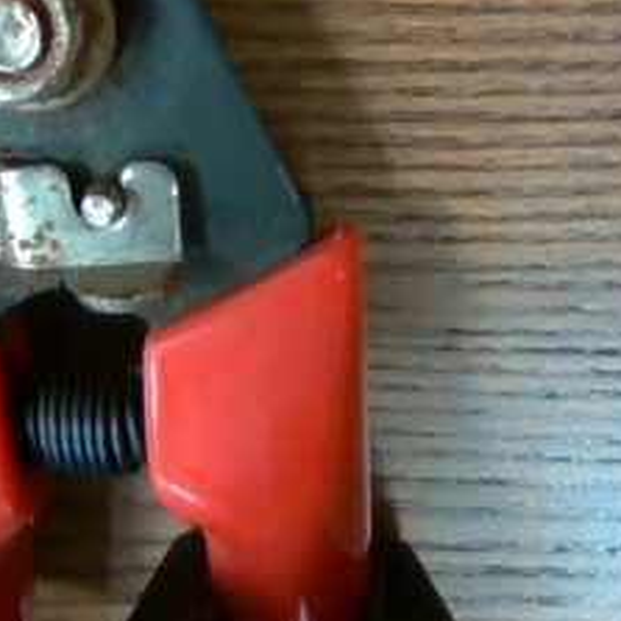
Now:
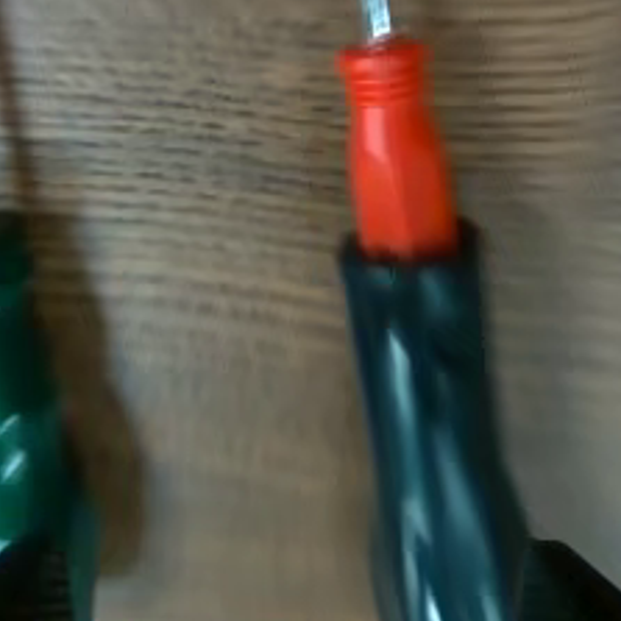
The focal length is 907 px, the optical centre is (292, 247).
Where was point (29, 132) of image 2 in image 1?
out of view
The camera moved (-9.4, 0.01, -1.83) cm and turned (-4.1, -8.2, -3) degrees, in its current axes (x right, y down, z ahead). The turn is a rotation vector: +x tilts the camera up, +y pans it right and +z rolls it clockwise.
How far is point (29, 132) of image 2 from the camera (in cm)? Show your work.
Same point in image 1: out of view, so can't triangulate
Depth ≈ 12.1 cm
